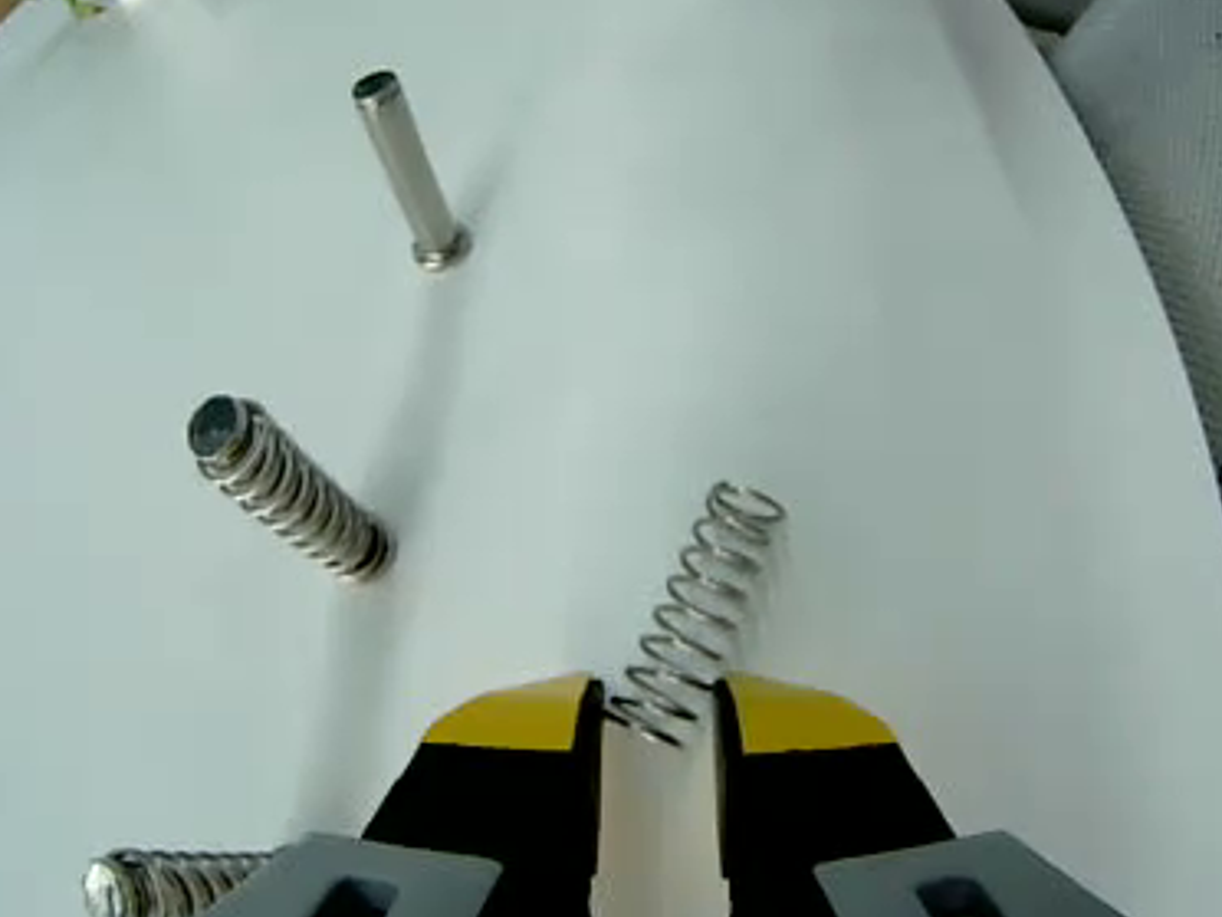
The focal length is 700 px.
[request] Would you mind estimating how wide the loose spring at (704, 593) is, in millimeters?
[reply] Just about 18 mm.
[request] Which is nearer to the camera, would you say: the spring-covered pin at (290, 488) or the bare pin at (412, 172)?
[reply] That would be the spring-covered pin.
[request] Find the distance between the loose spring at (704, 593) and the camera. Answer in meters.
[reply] That's 0.133 m.
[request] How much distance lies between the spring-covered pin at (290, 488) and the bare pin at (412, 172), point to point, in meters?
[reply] About 0.086 m apart.
